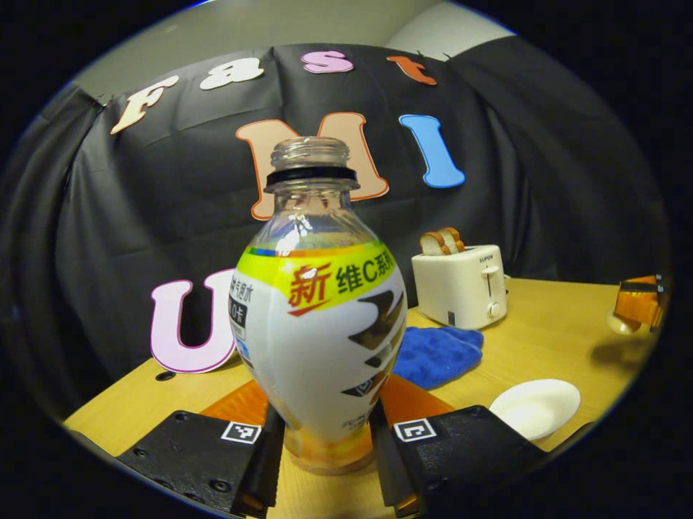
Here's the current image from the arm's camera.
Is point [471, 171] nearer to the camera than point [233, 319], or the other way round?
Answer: point [233, 319]
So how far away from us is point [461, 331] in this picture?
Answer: around 32.7cm
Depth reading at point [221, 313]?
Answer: around 47.4cm
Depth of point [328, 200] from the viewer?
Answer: around 7.7cm
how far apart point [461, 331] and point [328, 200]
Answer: around 35.3cm
